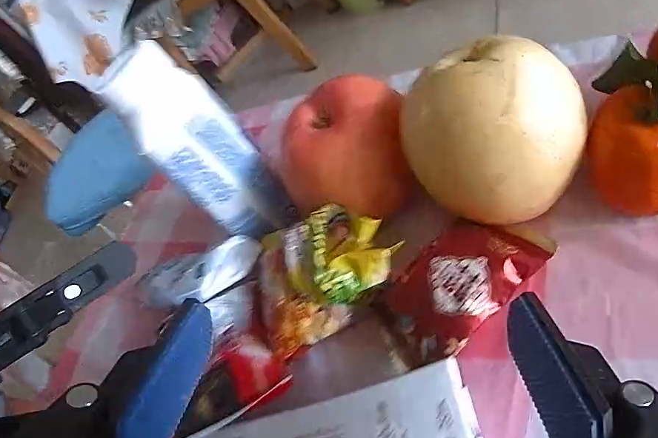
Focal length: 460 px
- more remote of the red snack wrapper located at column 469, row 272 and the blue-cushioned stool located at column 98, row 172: blue-cushioned stool
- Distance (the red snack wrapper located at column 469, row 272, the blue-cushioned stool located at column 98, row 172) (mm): 639
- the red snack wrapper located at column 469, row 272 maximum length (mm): 61
